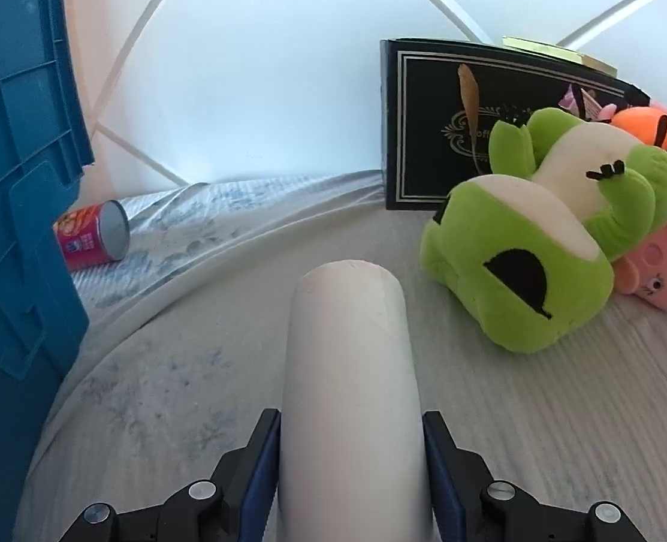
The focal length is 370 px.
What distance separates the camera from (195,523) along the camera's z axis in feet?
0.196

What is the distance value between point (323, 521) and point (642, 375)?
263 mm

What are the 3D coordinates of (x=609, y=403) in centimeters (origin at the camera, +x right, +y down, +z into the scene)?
(18.4, 8.1, 18.3)

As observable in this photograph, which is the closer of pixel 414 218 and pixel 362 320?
pixel 362 320

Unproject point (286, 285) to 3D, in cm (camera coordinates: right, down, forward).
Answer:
(-3.8, 1.2, 29.9)

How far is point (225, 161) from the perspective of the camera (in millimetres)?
503

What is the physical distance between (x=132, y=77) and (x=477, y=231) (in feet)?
1.652

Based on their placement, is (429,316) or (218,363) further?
(429,316)

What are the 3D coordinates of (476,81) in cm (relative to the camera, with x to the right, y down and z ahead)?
(12.8, -18.2, 29.4)

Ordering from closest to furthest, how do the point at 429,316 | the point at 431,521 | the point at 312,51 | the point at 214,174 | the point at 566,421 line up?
the point at 431,521 < the point at 566,421 < the point at 429,316 < the point at 312,51 < the point at 214,174

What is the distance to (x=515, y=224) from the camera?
19.0cm

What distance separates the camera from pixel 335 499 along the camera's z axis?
7.8cm

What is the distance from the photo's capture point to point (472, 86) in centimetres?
29.4

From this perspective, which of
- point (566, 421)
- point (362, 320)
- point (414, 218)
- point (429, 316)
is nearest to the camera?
point (362, 320)

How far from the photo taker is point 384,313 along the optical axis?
123 mm

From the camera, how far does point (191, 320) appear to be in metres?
0.273

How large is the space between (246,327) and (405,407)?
18.5 centimetres

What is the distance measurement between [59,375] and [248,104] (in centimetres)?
39.0

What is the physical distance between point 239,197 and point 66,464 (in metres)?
0.360

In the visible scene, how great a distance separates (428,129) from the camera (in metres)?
0.334

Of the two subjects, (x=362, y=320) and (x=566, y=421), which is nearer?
(x=362, y=320)

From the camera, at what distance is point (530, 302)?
18.3cm

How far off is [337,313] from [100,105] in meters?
0.556
